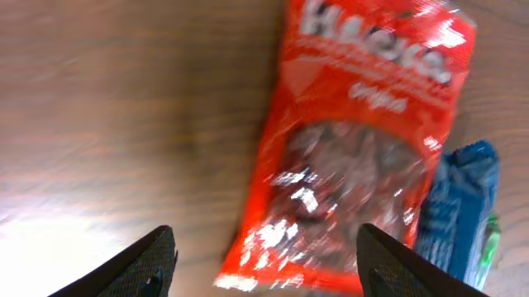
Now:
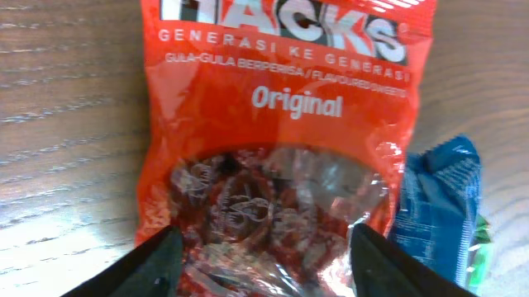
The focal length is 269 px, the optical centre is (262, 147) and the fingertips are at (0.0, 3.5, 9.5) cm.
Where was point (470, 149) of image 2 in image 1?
[490, 151]
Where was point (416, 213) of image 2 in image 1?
[445, 191]
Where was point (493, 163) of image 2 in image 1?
[505, 170]
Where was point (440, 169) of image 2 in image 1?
[466, 163]
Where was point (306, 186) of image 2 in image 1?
[372, 156]
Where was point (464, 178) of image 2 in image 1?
[484, 171]
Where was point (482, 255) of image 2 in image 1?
[493, 241]
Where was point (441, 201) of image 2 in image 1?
[465, 185]
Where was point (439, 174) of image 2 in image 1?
[465, 167]
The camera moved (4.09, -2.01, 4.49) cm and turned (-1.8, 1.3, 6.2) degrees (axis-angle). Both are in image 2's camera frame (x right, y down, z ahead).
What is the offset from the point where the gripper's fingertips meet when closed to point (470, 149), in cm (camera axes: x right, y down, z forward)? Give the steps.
Match in image 1: (490, 151)
Lens distortion: small
Corrected for the turn = (490, 151) rotated by (1.8, -1.3, -6.2) degrees = (479, 119)
Disparity in y = 119 - 149 = -30 px
Pixels from centre = 119 - 147 = -28 px
Depth = (focal length * move down - pixels from centre * move ahead) / disparity = (269 * (-2.01) - (-28) * 4.49) / (-30) = (-540.69 - (-125.72)) / (-30) = -414.97 / (-30) = 13.8 cm
Right of the camera = (x - centre x) * depth / focal length = (470 - 262) * 13.8 / 269 = 10.7 cm
Down from the camera = (y - centre y) * depth / focal length = (149 - 147) * 13.8 / 269 = 0.1 cm
From the fingertips = (right, down, depth) - fingertips = (10.7, 0.1, 13.8) - (0.0, 3.5, 9.5) = (10.7, -3.4, 4.3) cm
Between the fingers? no
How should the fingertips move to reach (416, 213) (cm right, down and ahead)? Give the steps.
Match in image 1: (445, 191)
Lens distortion: small
Corrected for the turn = (445, 191) rotated by (1.8, -1.3, -6.2) degrees = (439, 163)
Disparity in y = 163 - 213 = -50 px
Pixels from centre = 163 - 147 = 16 px
Depth = (focal length * move down - pixels from centre * move ahead) / disparity = (269 * (-2.01) - 16 * 4.49) / (-50) = (-540.69 - 71.84) / (-50) = -612.53 / (-50) = 12.3 cm
Right of the camera = (x - centre x) * depth / focal length = (416 - 262) * 12.3 / 269 = 7.0 cm
Down from the camera = (y - centre y) * depth / focal length = (213 - 147) * 12.3 / 269 = 3.0 cm
From the fingertips = (right, down, depth) - fingertips = (7.0, 3.0, 12.3) - (0.0, 3.5, 9.5) = (7.0, -0.5, 2.8) cm
Between the fingers? no
